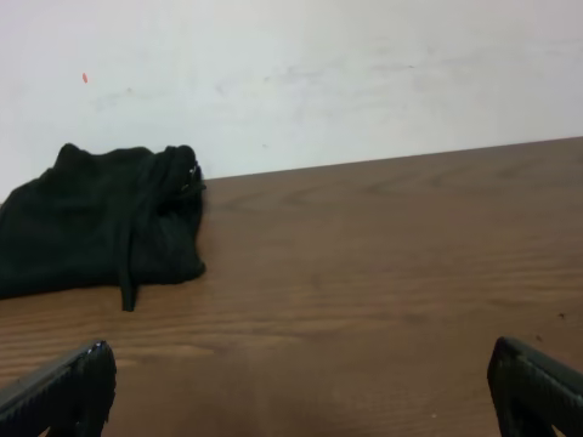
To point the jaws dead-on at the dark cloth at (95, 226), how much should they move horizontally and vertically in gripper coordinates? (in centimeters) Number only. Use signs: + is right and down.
[-20.8, 11.4]

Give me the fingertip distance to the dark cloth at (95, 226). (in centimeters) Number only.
37.6

